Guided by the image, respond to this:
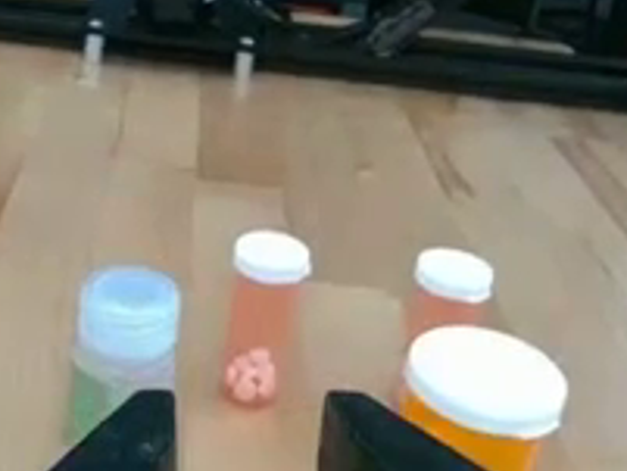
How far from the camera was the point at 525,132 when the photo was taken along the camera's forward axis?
26.47 inches

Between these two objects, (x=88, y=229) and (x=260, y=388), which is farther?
(x=88, y=229)

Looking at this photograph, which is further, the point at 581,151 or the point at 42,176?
the point at 581,151

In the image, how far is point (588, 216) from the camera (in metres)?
0.572

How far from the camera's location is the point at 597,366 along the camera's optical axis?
43.8 centimetres

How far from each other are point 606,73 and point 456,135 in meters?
0.171

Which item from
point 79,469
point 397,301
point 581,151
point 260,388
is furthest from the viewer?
point 581,151

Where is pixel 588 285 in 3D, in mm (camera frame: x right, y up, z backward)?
(127, -24, -501)

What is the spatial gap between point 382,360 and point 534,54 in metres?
0.421

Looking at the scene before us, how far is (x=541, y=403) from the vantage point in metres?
0.290

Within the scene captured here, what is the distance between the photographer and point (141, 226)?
0.473 meters

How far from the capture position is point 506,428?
0.938ft

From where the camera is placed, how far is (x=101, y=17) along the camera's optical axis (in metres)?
0.680

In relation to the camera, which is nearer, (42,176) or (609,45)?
(42,176)

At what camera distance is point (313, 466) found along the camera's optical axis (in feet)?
1.132

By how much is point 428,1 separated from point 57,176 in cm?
32.0

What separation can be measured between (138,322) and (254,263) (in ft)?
0.188

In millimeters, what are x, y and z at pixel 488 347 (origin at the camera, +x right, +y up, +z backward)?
(50, -33, -309)

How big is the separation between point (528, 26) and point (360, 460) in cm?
77.4

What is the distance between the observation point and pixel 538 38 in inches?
31.49

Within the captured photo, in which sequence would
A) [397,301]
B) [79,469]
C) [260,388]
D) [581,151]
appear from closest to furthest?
[79,469]
[260,388]
[397,301]
[581,151]

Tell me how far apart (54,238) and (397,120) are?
0.919 ft

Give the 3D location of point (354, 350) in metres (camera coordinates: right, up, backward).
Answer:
(0.015, -0.047, -0.414)
